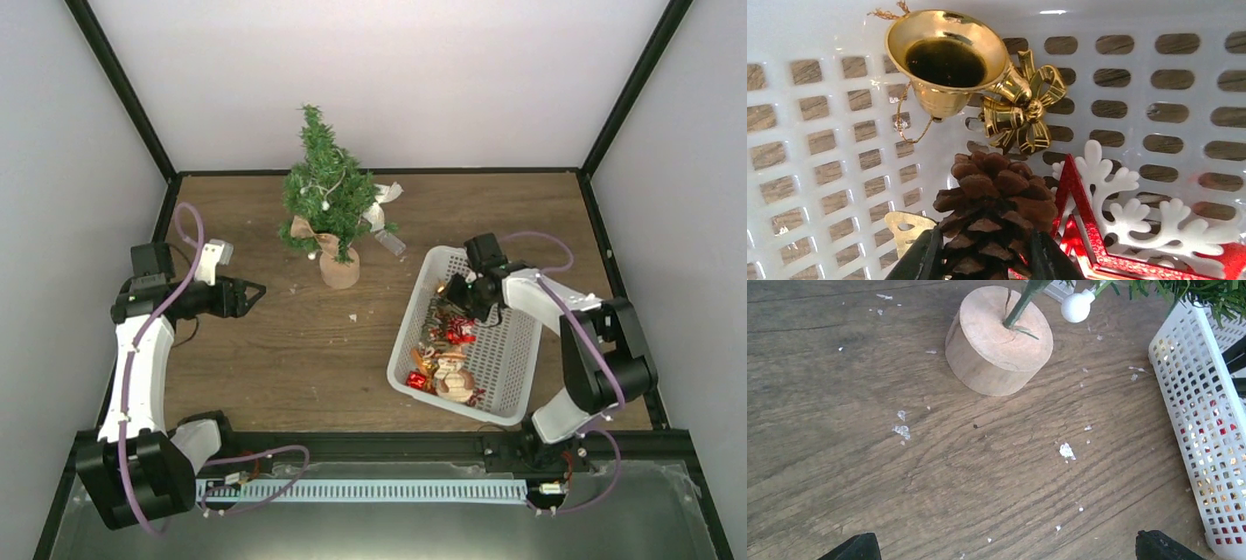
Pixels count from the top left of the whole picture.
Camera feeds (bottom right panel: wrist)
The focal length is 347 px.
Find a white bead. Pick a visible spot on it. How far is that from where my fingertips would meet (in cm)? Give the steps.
Where the fingertips would meet: at (1007, 553), depth ≈ 9.5 cm
White bead: at (1076, 306), depth ≈ 18.2 cm
Forward = object depth − fingertip depth = 18.2 − 9.5 = 8.7 cm
Right of the fingertips ≈ 3.7 cm
Down from the fingertips ≈ -9.9 cm
Total distance = √(forward² + right² + down²) = √(8.7² + 3.7² + (-9.9)²) = 13.7 cm
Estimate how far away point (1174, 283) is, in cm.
19.9
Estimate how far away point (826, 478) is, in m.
0.253
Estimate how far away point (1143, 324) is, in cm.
49.1
